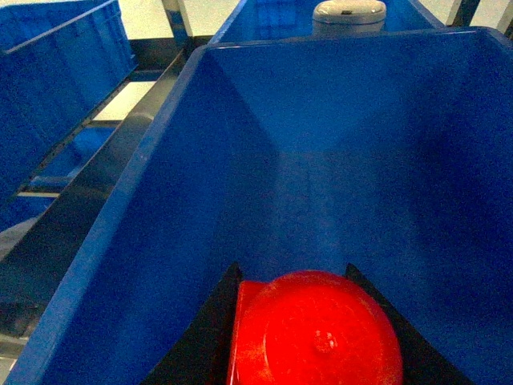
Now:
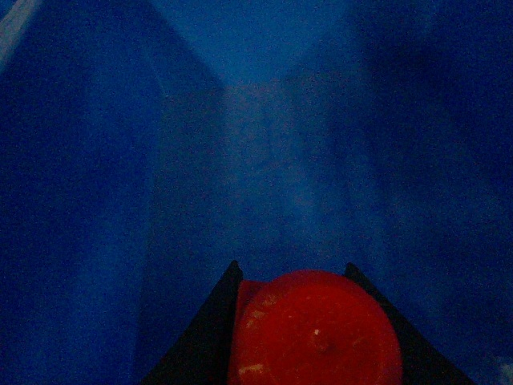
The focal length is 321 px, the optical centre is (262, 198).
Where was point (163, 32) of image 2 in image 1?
[241, 109]
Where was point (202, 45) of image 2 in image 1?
[267, 120]
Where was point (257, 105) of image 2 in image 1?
[302, 168]
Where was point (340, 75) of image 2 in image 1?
[371, 153]
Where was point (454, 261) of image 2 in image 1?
[450, 306]
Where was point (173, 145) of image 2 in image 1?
[234, 190]
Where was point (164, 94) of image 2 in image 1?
[232, 151]
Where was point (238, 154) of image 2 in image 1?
[283, 202]
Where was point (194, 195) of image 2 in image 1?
[246, 228]
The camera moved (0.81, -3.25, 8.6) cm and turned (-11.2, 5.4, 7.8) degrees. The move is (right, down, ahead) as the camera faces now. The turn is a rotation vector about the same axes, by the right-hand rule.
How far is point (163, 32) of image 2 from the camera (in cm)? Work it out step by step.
Same point in image 1: (241, 109)
Lens distortion: small
Without the rotation = (241, 109) rotated by (11.2, -5.4, -7.8) degrees = (190, 41)
Disparity in x = 190 - 163 = 27 px
Pixels from centre = 190 - 262 = -72 px
Depth = (focal length * move right - pixels from centre * move ahead) / disparity = (321 * 0.81 - (-72) * 8.6) / 27 = (260.01 - (-619.2)) / 27 = 879.21 / 27 = 32.6 cm
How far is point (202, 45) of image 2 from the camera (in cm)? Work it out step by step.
Same point in image 1: (267, 120)
Lens distortion: small
Without the rotation = (267, 120) rotated by (11.2, -5.4, -7.8) degrees = (220, 51)
Disparity in x = 220 - 202 = 18 px
Pixels from centre = 220 - 262 = -42 px
Depth = (focal length * move right - pixels from centre * move ahead) / disparity = (321 * 0.81 - (-42) * 8.6) / 18 = (260.01 - (-361.2)) / 18 = 621.21 / 18 = 34.5 cm
